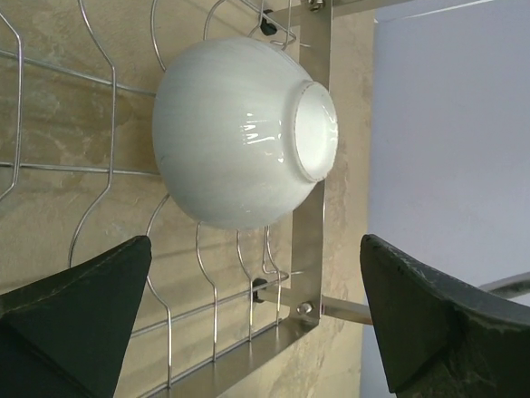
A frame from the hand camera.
gripper axis vs the white bowl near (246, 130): inside 0.52 inches? Reply YES or NO. Answer: NO
Can you tell me the distance from the gripper's fingers to the dish rack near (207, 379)? Give it in inches. Round it. Answer: 4 inches
Given the gripper's current pointing direction, how far ahead of the fingertips is the white bowl? Give it in inches. Round it. Answer: 2 inches
